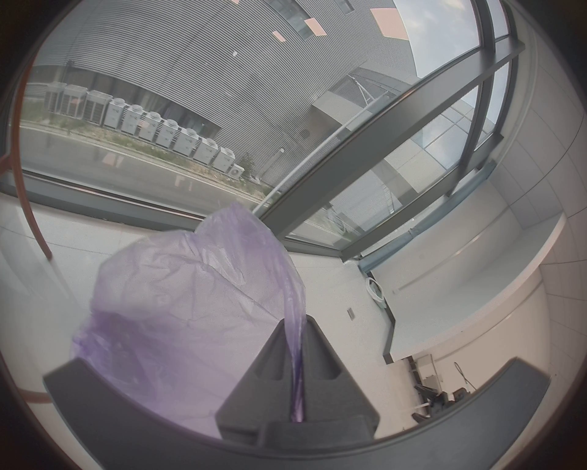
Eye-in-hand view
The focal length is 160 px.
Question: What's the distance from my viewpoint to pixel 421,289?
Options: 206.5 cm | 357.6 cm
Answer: 206.5 cm

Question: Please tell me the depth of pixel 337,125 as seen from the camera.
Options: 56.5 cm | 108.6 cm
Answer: 56.5 cm

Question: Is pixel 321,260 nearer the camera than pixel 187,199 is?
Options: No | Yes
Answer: No

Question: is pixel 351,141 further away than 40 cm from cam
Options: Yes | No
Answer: Yes

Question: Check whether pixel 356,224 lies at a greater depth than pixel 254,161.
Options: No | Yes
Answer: Yes

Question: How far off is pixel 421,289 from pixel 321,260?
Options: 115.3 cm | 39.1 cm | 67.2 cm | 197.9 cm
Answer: 197.9 cm

